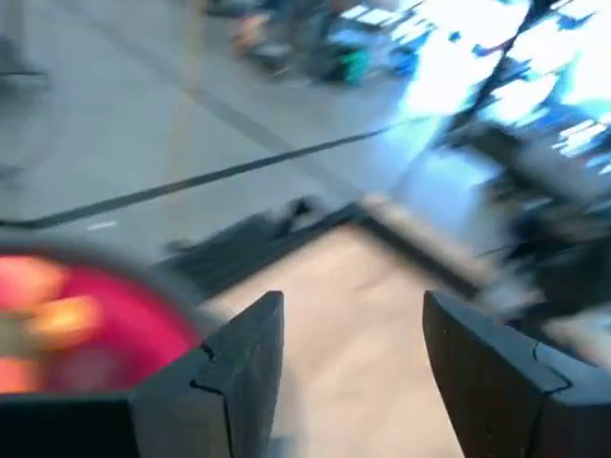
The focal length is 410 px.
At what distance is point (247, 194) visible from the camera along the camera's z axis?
2.449 metres

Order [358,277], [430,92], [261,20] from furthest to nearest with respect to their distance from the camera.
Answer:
1. [430,92]
2. [261,20]
3. [358,277]

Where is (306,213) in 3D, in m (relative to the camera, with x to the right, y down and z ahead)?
(0.001, -0.028, 0.741)

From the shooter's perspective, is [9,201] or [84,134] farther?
[84,134]

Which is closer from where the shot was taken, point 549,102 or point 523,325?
point 523,325

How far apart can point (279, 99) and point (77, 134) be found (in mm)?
2086

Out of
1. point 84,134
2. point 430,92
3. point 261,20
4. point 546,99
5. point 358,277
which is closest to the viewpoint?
point 358,277

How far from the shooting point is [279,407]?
1.414ft

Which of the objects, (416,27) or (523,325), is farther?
(416,27)

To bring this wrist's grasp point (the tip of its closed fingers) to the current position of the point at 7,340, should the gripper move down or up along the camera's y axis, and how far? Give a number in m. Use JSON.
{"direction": "down", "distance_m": 0.031}

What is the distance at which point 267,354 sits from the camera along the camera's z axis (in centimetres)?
8.2

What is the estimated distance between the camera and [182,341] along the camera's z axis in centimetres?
22.3

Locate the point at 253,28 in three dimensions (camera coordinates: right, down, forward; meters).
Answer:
(-0.598, -2.324, 4.794)

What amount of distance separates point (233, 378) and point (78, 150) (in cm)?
252.9

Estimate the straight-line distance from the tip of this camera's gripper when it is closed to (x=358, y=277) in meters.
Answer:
0.556

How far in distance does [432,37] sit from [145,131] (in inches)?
147.26

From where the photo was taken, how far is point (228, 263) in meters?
0.570

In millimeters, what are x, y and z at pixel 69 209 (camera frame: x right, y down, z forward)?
(-1053, -87, 1847)

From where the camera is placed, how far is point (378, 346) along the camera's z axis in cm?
55.2

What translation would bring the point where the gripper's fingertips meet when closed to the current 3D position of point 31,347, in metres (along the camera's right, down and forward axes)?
(-0.142, 0.036, 0.085)

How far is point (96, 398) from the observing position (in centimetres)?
3.6

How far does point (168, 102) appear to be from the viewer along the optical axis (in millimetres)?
3109

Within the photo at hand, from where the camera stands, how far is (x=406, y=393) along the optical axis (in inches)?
19.80

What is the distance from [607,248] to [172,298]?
0.411m

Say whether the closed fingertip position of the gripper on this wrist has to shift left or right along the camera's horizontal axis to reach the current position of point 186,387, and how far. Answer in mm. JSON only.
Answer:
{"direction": "left", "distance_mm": 30}

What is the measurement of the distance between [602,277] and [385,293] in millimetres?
309

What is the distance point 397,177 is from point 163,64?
2313 mm
